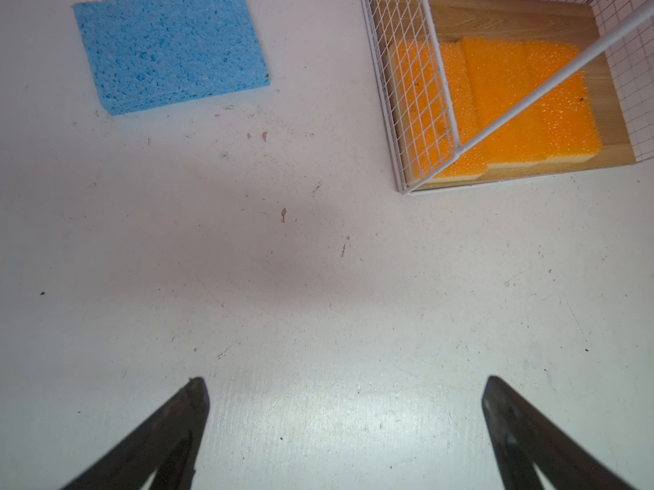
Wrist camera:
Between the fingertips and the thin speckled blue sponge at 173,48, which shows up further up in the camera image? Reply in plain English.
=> The thin speckled blue sponge at 173,48 is further up in the camera image.
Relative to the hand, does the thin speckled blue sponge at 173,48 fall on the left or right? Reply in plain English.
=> The lateral correction needed for the thin speckled blue sponge at 173,48 is to the left.
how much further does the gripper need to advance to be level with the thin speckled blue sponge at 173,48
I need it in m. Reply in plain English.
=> Looking down the gripper's axis, the fingertips are behind the thin speckled blue sponge at 173,48 by 0.19 m.
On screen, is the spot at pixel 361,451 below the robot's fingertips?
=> Yes.
